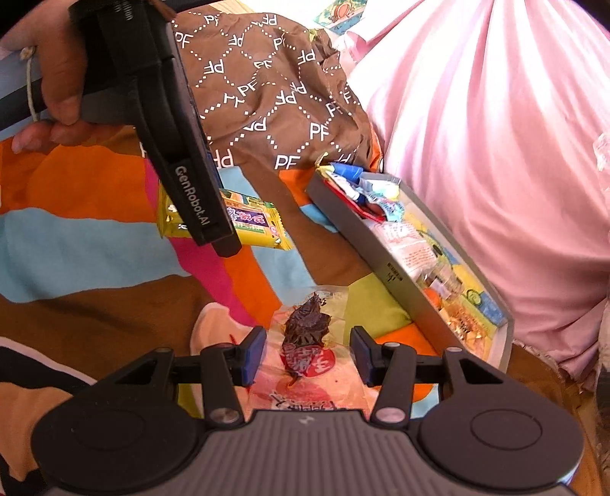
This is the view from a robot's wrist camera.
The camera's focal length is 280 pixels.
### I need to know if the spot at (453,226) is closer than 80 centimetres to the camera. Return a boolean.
true

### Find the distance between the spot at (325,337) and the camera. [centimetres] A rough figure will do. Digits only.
13

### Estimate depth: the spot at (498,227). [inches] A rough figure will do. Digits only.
17

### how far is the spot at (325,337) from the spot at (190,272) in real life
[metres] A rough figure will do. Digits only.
0.12

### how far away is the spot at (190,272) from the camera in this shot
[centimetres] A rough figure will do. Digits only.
20

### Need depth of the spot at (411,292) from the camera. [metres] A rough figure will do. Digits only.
0.29

